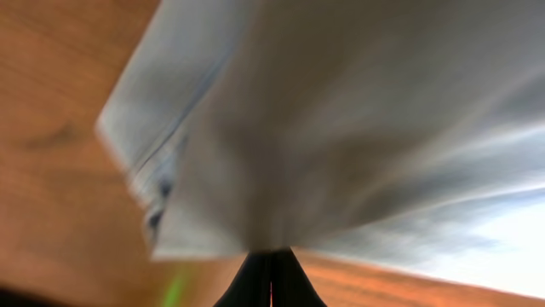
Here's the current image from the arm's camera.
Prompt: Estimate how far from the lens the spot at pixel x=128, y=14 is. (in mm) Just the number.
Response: 61

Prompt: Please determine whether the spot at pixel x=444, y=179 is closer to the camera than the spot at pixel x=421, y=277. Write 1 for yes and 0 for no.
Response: 1

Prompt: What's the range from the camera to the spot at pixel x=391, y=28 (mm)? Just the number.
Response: 54

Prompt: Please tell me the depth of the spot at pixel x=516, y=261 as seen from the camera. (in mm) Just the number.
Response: 89

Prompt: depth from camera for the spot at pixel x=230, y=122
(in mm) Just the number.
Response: 75

